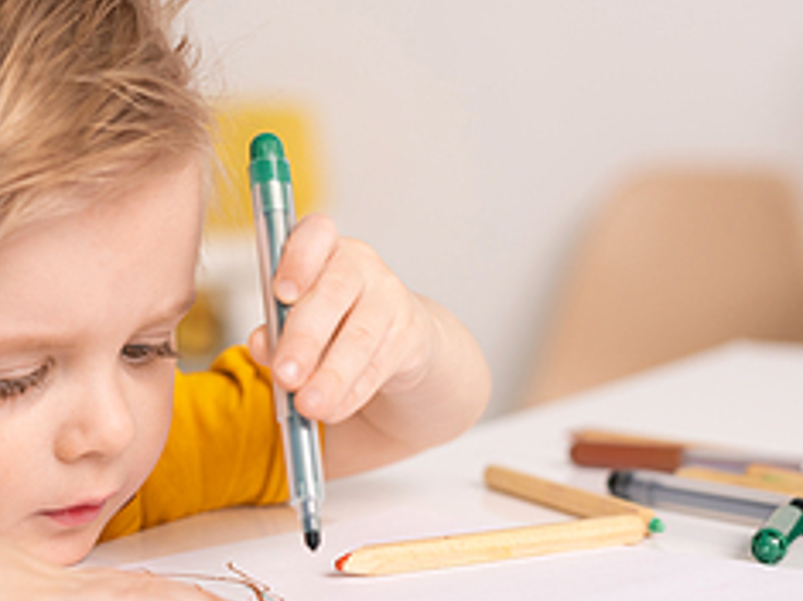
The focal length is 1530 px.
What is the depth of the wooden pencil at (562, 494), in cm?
72.4
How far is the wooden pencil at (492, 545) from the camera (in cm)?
61.0
